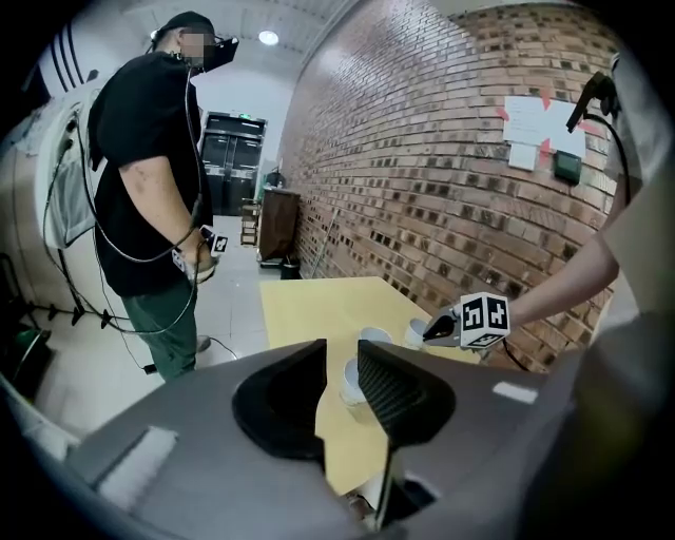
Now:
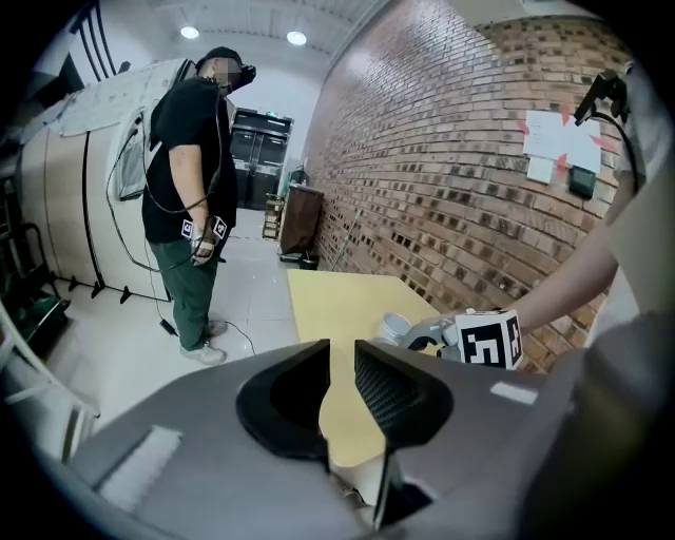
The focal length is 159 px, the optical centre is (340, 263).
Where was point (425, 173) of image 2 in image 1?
[401, 167]
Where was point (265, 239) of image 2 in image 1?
[244, 246]
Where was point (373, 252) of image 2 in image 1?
[354, 252]
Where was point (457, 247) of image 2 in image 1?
[438, 242]
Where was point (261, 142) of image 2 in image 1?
[234, 146]
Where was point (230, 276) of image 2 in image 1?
[211, 287]
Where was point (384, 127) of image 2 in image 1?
[357, 122]
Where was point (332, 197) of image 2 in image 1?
[309, 198]
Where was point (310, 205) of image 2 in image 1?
[287, 207]
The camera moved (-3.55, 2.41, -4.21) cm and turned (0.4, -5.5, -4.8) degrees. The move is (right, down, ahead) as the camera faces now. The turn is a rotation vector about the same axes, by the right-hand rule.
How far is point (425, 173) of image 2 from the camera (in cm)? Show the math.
Match in image 1: (401, 167)
Lens distortion: too large to triangulate
Depth by eye: about 73.3 cm
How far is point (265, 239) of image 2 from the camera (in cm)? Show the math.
Match in image 1: (244, 246)
Lens distortion: too large to triangulate
Depth by eye: about 279.7 cm
